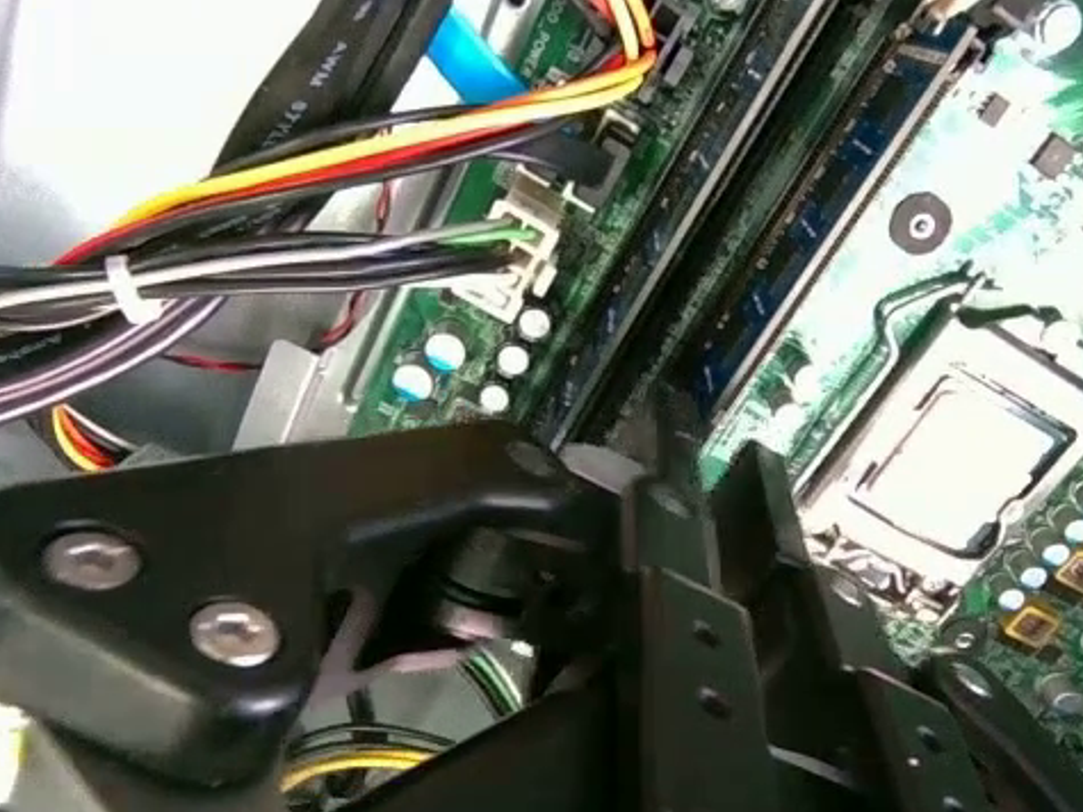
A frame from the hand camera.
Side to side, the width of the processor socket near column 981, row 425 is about 5.6 centimetres.
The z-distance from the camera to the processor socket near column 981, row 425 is 19.1 centimetres.
